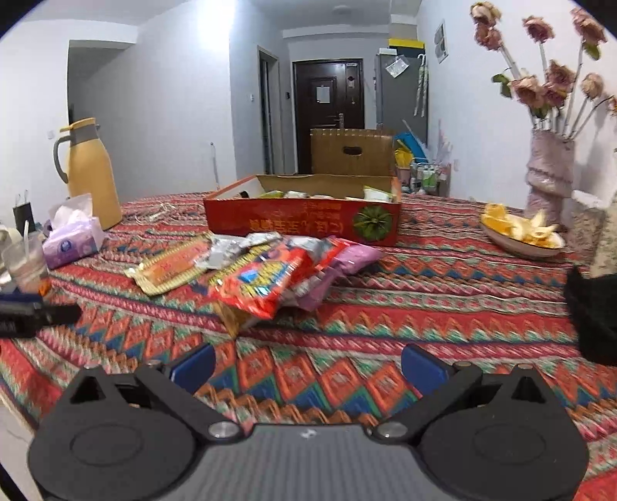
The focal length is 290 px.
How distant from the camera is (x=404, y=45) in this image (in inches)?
88.13

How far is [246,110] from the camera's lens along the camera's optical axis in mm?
2807

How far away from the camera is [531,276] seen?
0.331 meters

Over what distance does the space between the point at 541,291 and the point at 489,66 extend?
50.97 inches

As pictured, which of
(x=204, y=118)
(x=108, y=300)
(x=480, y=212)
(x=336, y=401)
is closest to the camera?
(x=336, y=401)

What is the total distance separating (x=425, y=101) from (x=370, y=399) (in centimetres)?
319.1

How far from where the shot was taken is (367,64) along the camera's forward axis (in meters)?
3.634

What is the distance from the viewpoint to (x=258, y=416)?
0.187 metres

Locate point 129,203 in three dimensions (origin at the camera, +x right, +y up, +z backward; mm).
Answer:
(-634, 263, -841)

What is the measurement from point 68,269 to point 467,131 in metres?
1.931

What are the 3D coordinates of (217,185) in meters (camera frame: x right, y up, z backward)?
(-1.009, 1.020, -2.911)

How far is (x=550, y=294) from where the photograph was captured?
289 millimetres

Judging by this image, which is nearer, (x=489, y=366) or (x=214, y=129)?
(x=489, y=366)

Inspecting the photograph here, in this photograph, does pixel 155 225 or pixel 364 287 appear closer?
pixel 364 287

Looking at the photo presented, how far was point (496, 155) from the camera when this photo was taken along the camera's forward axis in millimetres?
1017

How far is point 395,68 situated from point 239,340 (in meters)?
3.207

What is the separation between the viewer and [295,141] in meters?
4.589

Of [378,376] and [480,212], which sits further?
[480,212]

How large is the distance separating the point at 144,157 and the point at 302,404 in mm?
3708

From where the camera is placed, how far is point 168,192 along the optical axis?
3.054m

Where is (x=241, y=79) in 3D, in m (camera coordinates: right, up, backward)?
(-0.751, 2.168, -2.520)

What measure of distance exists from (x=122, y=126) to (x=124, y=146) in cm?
27.1

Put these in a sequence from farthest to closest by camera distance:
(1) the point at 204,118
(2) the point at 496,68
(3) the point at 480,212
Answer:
(1) the point at 204,118
(2) the point at 496,68
(3) the point at 480,212
